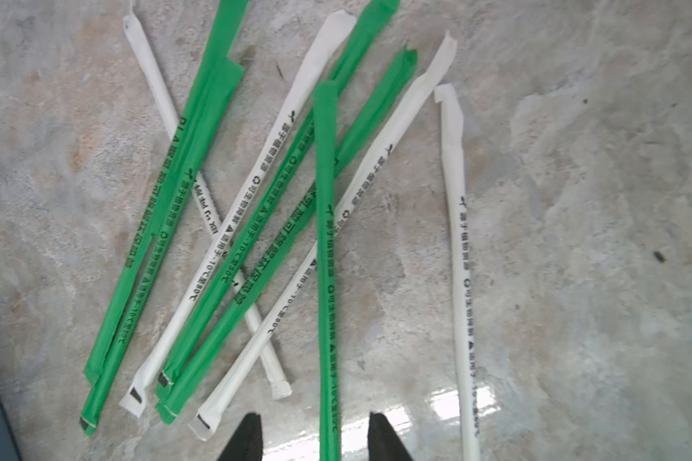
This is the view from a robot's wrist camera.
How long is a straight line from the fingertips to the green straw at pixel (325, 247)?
approximately 8.1 cm
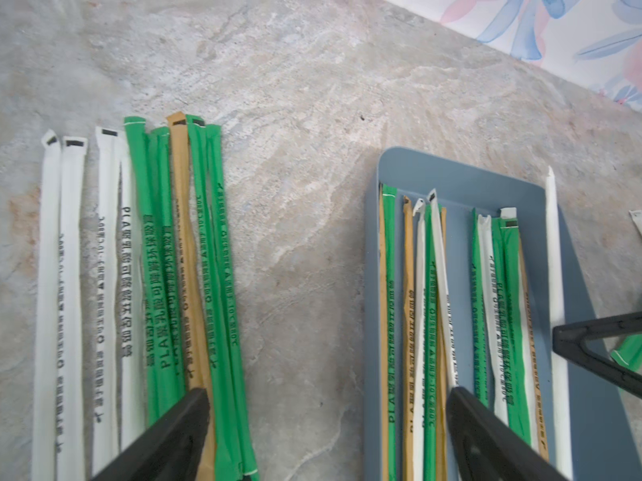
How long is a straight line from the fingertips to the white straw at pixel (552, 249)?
approximately 18.8 cm
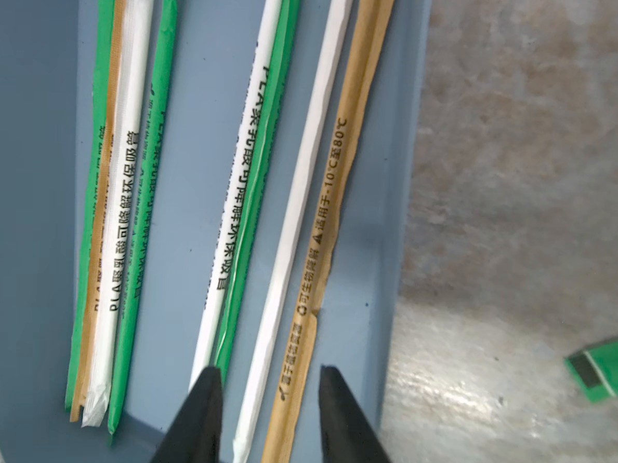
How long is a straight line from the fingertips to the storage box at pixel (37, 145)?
approximately 16.6 cm
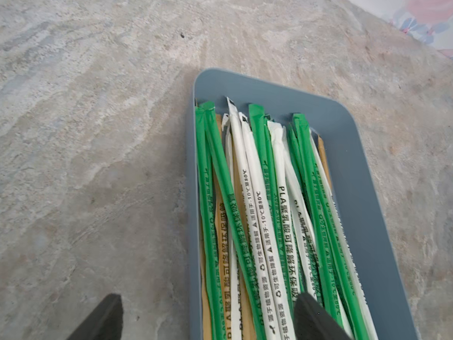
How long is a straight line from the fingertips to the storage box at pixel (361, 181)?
approximately 22.4 cm
